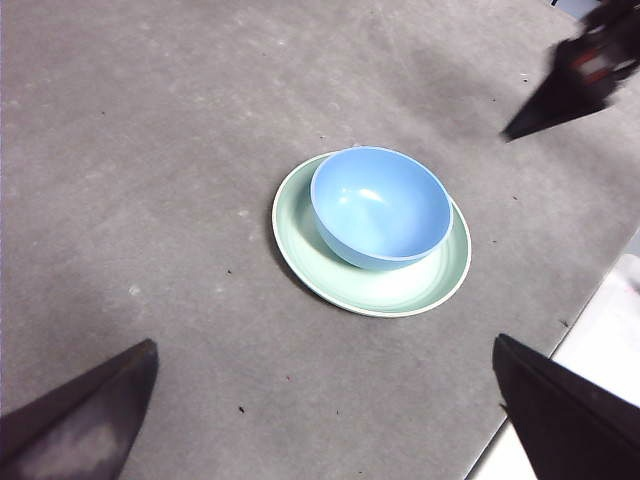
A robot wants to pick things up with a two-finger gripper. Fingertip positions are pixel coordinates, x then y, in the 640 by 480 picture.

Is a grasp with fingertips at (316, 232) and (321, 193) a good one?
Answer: No

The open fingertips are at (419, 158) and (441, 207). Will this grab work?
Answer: No

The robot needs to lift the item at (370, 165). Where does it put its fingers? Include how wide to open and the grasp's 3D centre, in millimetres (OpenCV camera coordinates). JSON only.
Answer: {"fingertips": [[286, 207], [353, 214]], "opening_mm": 66, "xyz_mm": [-7, -29, 437]}

